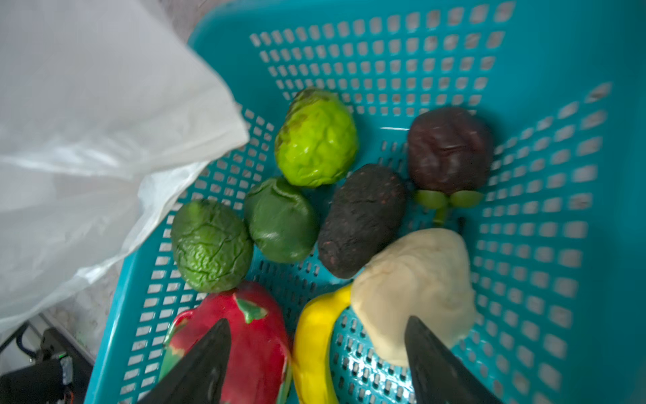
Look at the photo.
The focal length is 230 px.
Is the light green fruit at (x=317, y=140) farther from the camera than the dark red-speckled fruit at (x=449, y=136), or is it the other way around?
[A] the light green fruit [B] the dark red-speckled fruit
A
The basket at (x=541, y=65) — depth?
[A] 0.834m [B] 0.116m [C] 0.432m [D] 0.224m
B
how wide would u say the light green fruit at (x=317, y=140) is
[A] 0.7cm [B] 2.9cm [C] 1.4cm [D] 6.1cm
D
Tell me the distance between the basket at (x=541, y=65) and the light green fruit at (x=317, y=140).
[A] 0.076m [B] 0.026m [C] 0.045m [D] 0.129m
D
